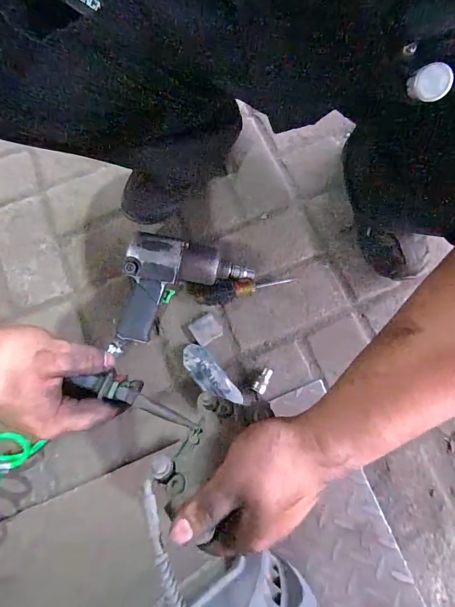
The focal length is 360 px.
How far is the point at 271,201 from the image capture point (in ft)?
2.157

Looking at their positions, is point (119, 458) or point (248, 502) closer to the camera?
point (248, 502)

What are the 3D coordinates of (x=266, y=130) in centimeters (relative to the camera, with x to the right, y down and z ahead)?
(7.7, -34.3, 68.2)

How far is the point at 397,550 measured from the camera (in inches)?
20.99

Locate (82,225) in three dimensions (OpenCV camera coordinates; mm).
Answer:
(-262, -144, 655)

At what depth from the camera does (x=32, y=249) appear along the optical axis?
64.5cm

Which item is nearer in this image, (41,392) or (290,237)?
(41,392)

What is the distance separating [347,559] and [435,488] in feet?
0.535

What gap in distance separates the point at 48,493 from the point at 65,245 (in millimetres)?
390

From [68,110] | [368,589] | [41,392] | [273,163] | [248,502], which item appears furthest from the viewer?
[273,163]

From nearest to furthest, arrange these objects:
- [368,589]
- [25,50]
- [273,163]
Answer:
[25,50]
[368,589]
[273,163]

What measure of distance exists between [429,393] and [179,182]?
0.523 metres

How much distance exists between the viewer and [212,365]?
1.924 ft

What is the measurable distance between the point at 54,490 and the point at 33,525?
4.8 centimetres

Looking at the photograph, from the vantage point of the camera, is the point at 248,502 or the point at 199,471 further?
the point at 199,471

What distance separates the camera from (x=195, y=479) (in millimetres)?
282

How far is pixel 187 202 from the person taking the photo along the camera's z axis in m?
0.634

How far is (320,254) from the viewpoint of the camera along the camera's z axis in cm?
62.5

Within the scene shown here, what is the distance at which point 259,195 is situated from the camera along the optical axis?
2.163 feet

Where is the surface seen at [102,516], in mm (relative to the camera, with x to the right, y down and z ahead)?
(-177, 302, 558)

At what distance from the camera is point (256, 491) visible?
9.55 inches

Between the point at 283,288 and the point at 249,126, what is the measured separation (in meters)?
0.333

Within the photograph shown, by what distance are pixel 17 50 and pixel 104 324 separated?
0.402 meters
